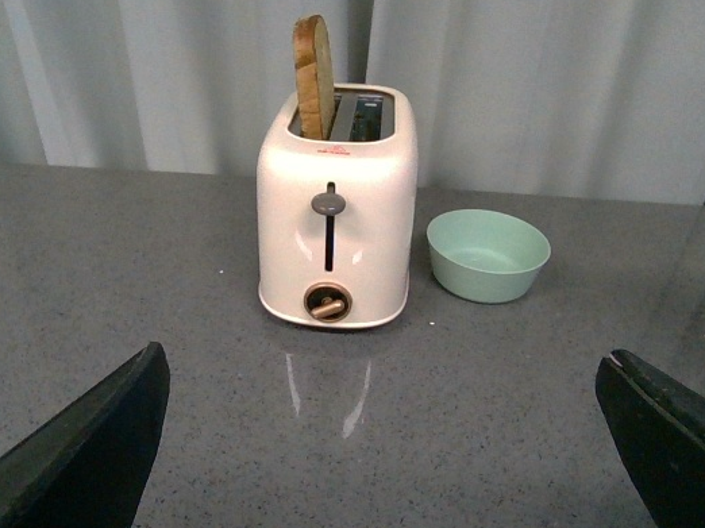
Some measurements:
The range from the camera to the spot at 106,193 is 70 centimeters.
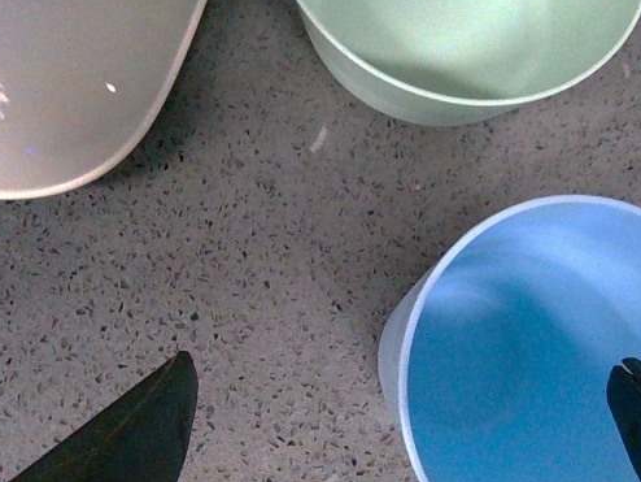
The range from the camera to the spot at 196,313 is 18 centimeters.
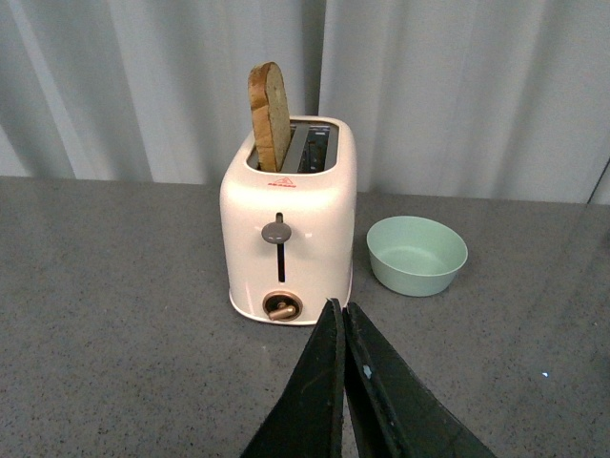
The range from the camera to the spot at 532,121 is 58 centimeters.
